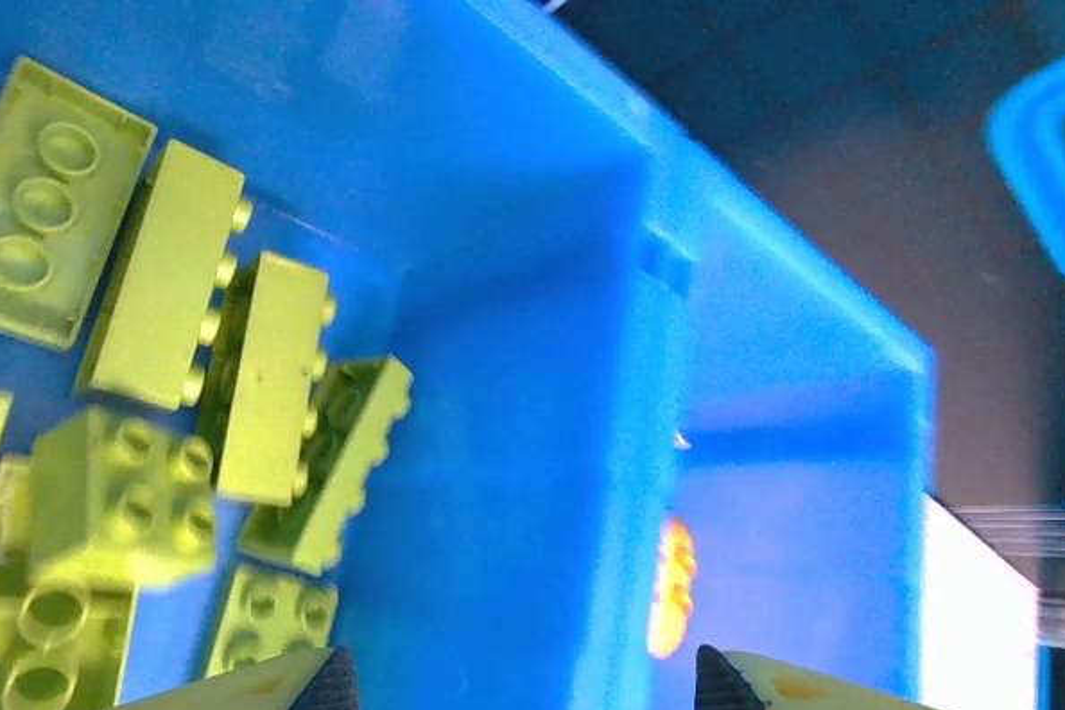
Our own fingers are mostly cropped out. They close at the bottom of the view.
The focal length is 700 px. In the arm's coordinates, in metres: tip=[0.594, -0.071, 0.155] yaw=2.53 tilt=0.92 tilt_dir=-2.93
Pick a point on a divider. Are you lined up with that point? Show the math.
Divider: at (651, 413)
Going straight down, the gripper lands at: (220, 608)
Error right in the image ~ 0.058 m
Error up in the image ~ 0.047 m
Image right, in the arm's axes = (cos(yaw), sin(yaw)) = (cos(2.53), sin(2.53)) = (-0.819, 0.574)
Image up, in the arm's axes = (-sin(yaw), cos(yaw)) = (-0.574, -0.819)
Move = error right * image right + error up * image up = 0.058 * (-0.819, 0.574) + 0.047 * (-0.574, -0.819) = (-0.074, -0.005) m
Target = tip + move = (0.594, -0.071) + (-0.074, -0.005) = (0.520, -0.076) m
Distance to move = sqrt((-0.074)**2 + (-0.005)**2) = 0.074 m
Lined up (within 0.02 m)? 0.074 >= 0.02, so no
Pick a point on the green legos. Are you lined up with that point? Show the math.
Green legos: at (156, 296)
Going straight down, the gripper lands at: (220, 608)
Error right in the image ~ -0.027 m
Error up in the image ~ 0.074 m
Image right, in the arm's axes = (cos(yaw), sin(yaw)) = (cos(2.53), sin(2.53)) = (-0.819, 0.574)
Image up, in the arm's axes = (-sin(yaw), cos(yaw)) = (-0.574, -0.819)
Move = error right * image right + error up * image up = -0.027 * (-0.819, 0.574) + 0.074 * (-0.574, -0.819) = (-0.020, -0.076) m
Target = tip + move = (0.594, -0.071) + (-0.020, -0.076) = (0.574, -0.147) m
Distance to move = sqrt((-0.020)**2 + (-0.076)**2) = 0.079 m
Lined up (within 0.02 m)? 0.079 >= 0.02, so no
